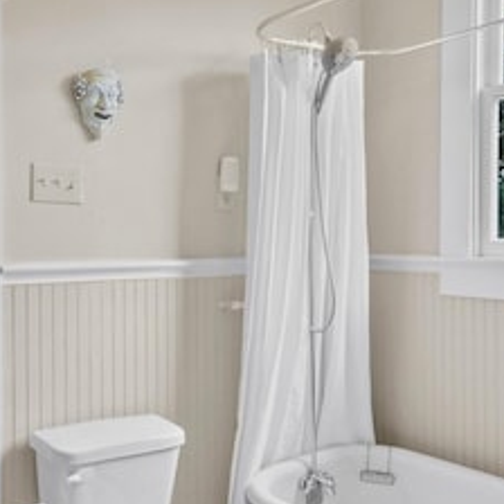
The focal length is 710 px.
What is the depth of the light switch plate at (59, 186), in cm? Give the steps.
Edges: (29, 184), (82, 184)
Real span ≈ 15.1 cm
Span in pixels = 82 − 29 = 53 px
Depth = focal length × real span ÷ span in pixels = 710 × 15.1 ÷ 53 = 202.3 cm
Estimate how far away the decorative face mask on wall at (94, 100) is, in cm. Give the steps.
Edges: (96, 68), (96, 140)
Real span ≈ 20.4 cm
Span in pixels = 140 − 68 = 72 px
Depth = focal length × real span ÷ span in pixels = 710 × 20.4 ÷ 72 = 201.2 cm
